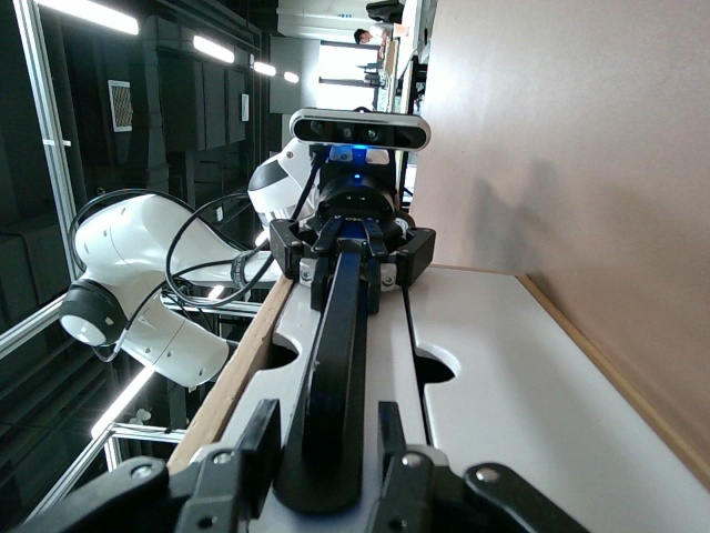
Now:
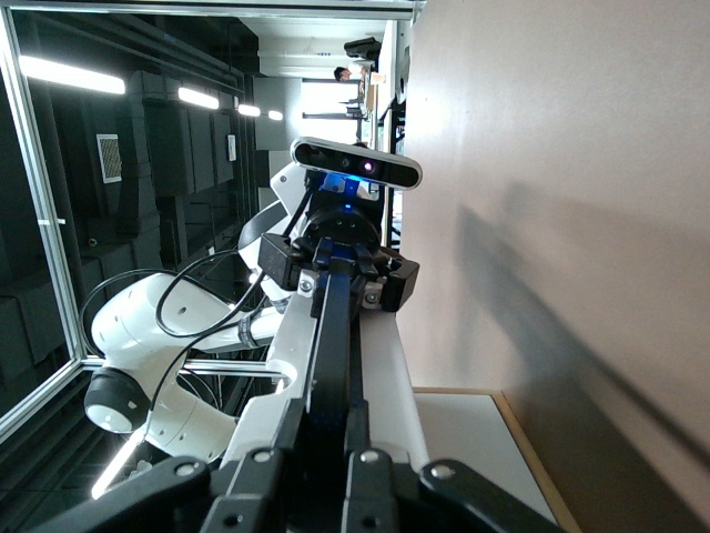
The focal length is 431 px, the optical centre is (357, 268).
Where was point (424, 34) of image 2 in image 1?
out of view
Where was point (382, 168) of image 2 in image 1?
moved
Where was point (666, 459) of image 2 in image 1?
out of view
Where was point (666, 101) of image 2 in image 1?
out of view
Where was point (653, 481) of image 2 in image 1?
out of view
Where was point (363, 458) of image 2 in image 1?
on the gripper
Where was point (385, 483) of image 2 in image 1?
on the gripper
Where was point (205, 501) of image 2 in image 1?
on the gripper
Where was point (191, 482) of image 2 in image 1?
on the gripper
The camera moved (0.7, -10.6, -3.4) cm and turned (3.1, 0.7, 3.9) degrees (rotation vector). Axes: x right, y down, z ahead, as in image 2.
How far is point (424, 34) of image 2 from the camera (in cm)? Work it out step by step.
In image 1: out of view, so can't triangulate
Depth by eye ~ 100.5 cm
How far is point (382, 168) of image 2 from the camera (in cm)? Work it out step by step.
In image 1: it moved, so can't triangulate
Depth by eye ~ 32.8 cm
